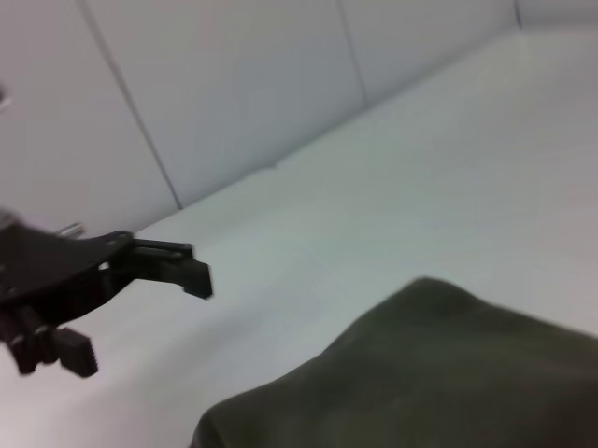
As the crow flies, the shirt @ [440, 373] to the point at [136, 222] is 58.5cm.
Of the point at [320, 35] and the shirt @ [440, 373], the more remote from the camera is the point at [320, 35].
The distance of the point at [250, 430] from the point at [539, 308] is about 22.6cm.
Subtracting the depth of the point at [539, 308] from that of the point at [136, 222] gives 43.3cm.
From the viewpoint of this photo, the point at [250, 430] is 39.7cm away.
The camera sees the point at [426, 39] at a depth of 102.2cm.
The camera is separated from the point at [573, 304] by 41.1cm.
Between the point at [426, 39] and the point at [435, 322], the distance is 72.2cm.
